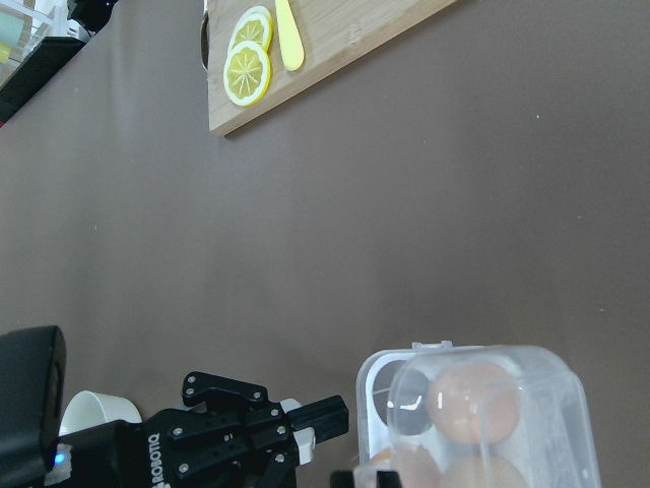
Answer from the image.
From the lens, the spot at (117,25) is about 0.711m away.
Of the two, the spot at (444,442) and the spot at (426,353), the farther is the spot at (426,353).
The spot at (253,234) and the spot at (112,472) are 0.233m apart.
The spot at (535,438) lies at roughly 0.224m from the camera.
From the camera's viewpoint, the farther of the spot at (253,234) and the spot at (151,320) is the spot at (151,320).
